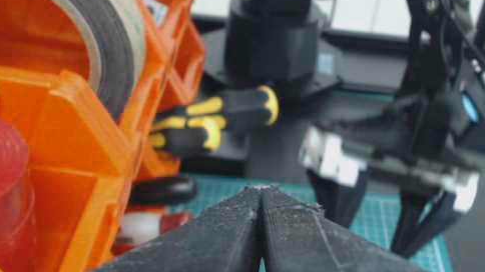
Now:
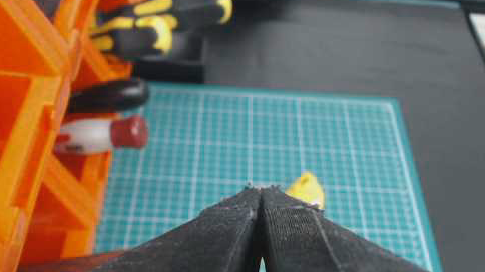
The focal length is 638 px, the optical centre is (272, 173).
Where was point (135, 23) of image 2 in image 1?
[187, 123]
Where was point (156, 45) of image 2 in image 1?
[206, 144]
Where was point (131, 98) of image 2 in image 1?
[180, 194]
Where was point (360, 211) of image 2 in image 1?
out of view
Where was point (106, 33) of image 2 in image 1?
[159, 131]
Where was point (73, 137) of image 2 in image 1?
[124, 229]
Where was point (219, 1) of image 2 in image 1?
[267, 104]
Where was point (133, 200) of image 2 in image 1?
out of view
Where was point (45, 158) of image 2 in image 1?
[106, 254]
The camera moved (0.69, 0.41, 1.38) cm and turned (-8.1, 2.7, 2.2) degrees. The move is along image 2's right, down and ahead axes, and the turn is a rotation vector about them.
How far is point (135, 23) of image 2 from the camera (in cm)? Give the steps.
Same point in image 1: (187, 123)
Lens distortion: small
With the camera's turn undone = (187, 123) rotated by (8.1, -2.7, -2.2) degrees = (150, 34)
Parallax in x = 150 - 135 = 15 px
Pixels from centre = 150 - 272 = -122 px
Depth = (focal length · move right - pixels from centre · move ahead) / parallax = (638 · 0.69 - (-122) · 1.38) / 15 = (440.22 - (-168.36)) / 15 = 608.58 / 15 = 40.6 cm
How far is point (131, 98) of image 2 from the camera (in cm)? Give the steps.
Same point in image 1: (180, 194)
Lens distortion: small
With the camera's turn undone = (180, 194) rotated by (8.1, -2.7, -2.2) degrees = (148, 107)
Parallax in x = 148 - 131 = 17 px
Pixels from centre = 148 - 272 = -124 px
Depth = (focal length · move right - pixels from centre · move ahead) / parallax = (638 · 0.69 - (-124) · 1.38) / 17 = (440.22 - (-171.12)) / 17 = 611.34 / 17 = 36.0 cm
